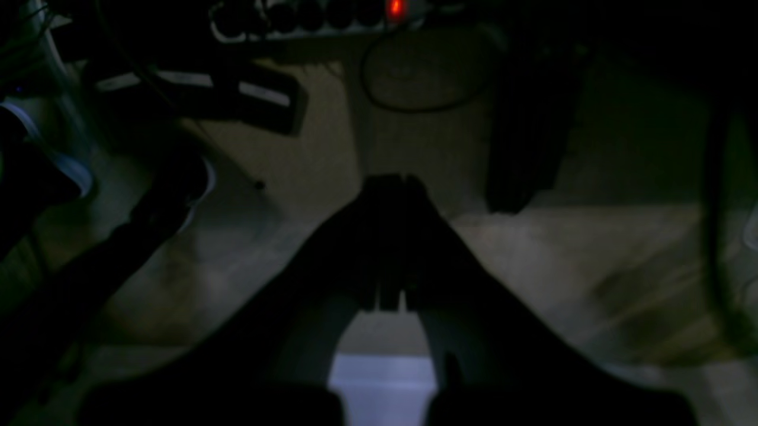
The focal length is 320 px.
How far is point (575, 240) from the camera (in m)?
0.811
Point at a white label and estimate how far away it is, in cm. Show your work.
Location: (253, 90)
Opposite edges: (239, 86), (290, 101)
Size in the image = √((290 − 239)² + (101 − 86)²) = 53 px
True size ≈ 9.3 cm
Distance from the camera = focal length × true size ÷ size in the image = 320 × 9.3 ÷ 53 = 56.2 cm
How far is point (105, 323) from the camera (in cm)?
119.2
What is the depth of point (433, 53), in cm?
57.1
